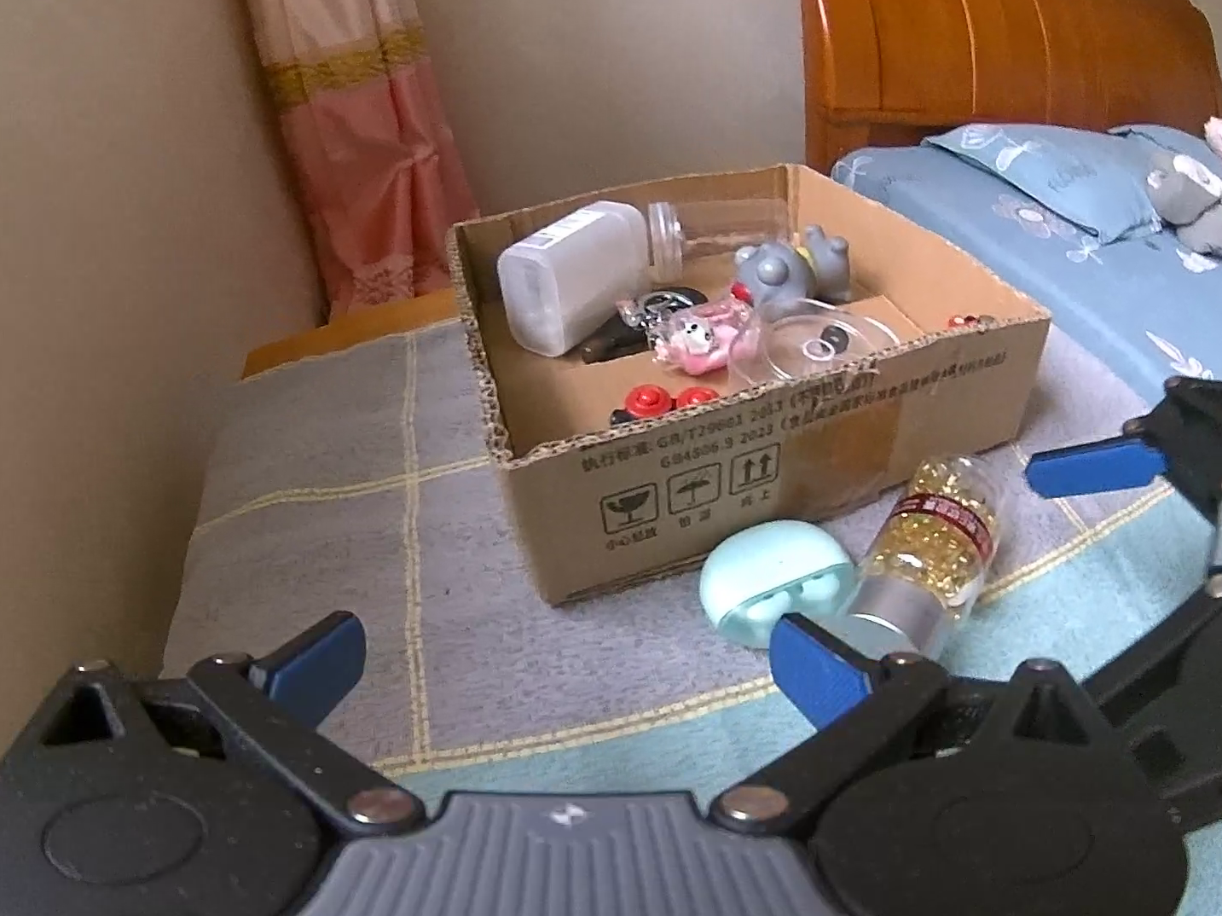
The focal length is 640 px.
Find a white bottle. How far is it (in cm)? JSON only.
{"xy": [567, 274], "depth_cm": 31.8}
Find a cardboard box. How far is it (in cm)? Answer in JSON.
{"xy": [605, 508], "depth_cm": 21.5}
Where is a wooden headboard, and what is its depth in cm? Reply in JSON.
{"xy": [941, 8], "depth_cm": 82.8}
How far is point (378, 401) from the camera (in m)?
0.367
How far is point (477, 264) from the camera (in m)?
0.392
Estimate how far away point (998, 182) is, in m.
0.830
